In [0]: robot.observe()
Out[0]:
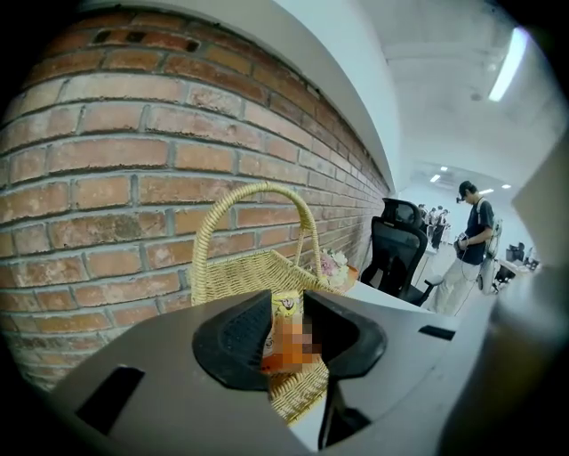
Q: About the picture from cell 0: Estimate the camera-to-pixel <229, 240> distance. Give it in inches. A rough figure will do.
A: 11in
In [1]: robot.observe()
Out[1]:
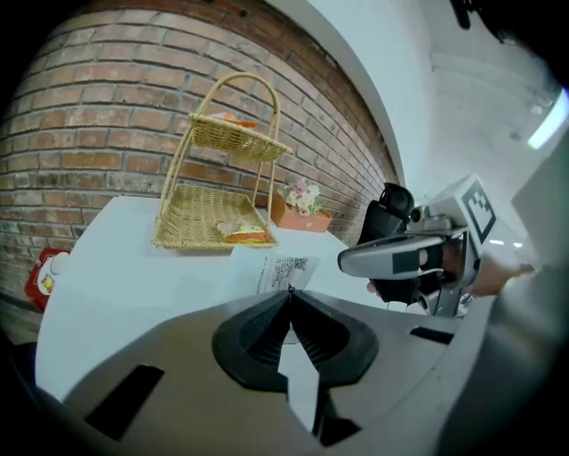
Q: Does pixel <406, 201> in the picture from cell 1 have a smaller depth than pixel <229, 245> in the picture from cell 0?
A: no
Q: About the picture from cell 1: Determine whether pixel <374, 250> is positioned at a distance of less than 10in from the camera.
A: yes
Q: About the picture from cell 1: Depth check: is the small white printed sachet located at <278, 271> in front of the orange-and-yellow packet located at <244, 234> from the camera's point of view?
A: yes
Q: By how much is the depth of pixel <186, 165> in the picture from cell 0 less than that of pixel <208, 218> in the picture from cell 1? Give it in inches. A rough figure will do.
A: 4in
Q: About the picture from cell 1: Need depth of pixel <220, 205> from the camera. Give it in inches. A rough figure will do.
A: 15in
